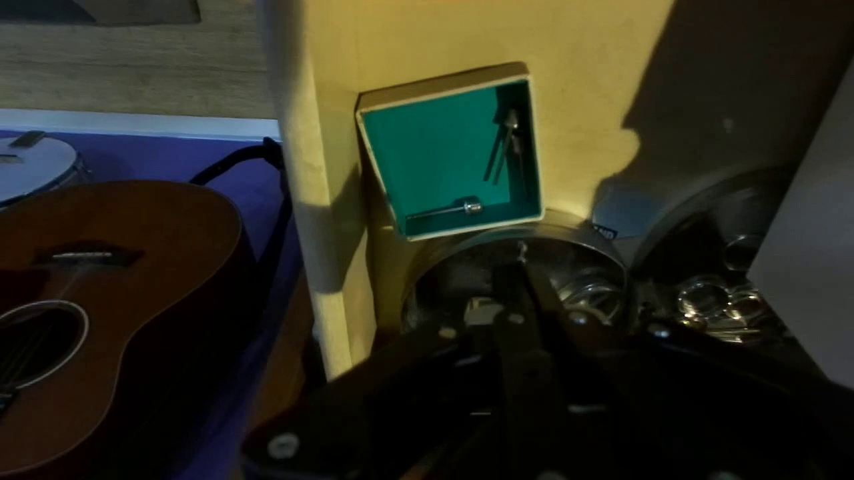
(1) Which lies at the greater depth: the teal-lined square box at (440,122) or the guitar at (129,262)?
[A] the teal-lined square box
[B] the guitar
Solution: B
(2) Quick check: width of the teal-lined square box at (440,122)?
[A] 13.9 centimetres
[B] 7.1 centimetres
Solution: B
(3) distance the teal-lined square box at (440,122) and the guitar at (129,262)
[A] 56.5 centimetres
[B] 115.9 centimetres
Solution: A
